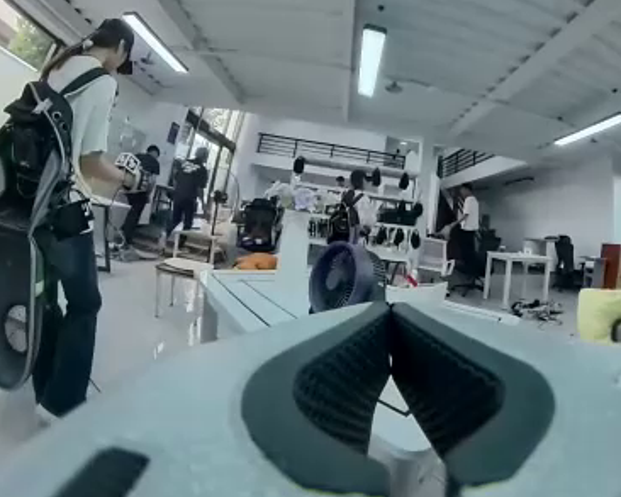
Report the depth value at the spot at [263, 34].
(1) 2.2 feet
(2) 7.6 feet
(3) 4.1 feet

(2) 7.6 feet

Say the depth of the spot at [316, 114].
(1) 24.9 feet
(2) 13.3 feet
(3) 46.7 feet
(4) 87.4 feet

(2) 13.3 feet

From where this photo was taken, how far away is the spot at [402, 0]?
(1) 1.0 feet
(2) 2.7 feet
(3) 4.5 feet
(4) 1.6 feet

(3) 4.5 feet

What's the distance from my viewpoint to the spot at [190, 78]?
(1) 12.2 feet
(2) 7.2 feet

(1) 12.2 feet

